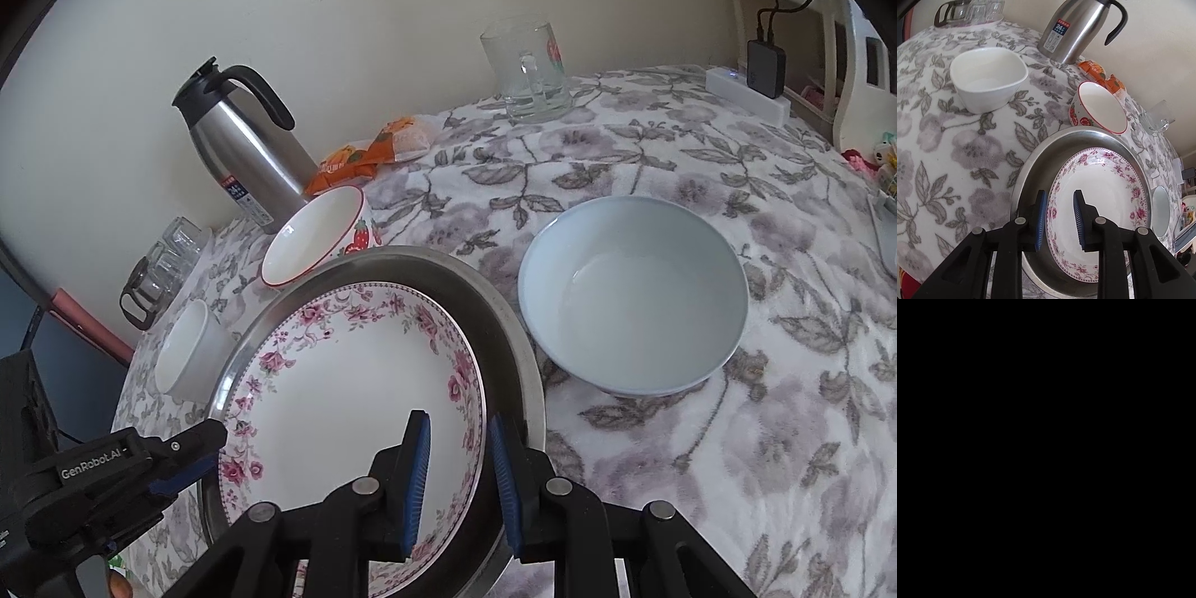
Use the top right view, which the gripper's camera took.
Between the pale blue bowl located at (1160, 212) and the white square bowl located at (988, 76), the distance is 47.6 cm.
Between pixel (1111, 205) and the round steel tray located at (1034, 175), the distance is 14.0 cm.
The range from the camera to the strawberry-patterned bowl located at (1101, 108) is 27.5 cm.
Of the round steel tray located at (1034, 175) and pixel (1066, 193), nearest the camera position is the round steel tray located at (1034, 175).
